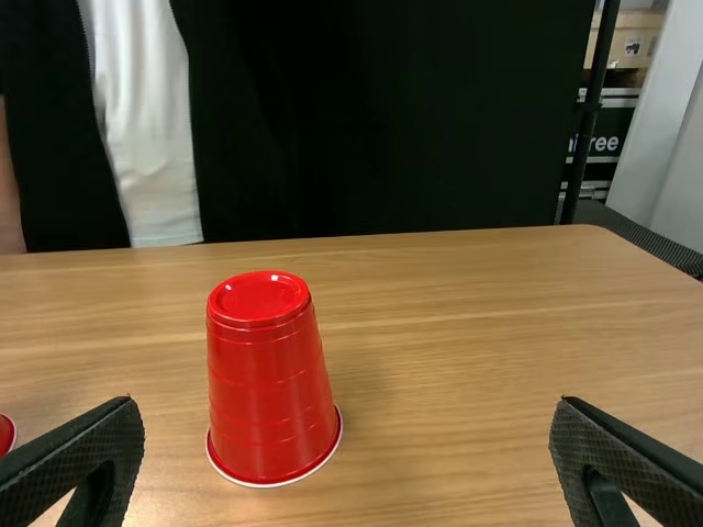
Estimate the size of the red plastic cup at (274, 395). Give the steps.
True size: about 13.7 cm
Endpoints: (274, 271), (274, 485)
Size in pixels = 485 - 271 = 214 px
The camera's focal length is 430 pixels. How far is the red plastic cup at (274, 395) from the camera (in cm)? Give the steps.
Depth = focal length * true size / size in pixels = 430 * 13.7 / 214 = 27.5 cm
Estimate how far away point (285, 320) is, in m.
0.241
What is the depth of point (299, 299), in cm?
25.5
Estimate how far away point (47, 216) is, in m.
0.618
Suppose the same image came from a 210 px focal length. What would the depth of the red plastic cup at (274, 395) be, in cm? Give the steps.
Depth = focal length * true size / size in pixels = 210 * 13.7 / 214 = 13.4 cm
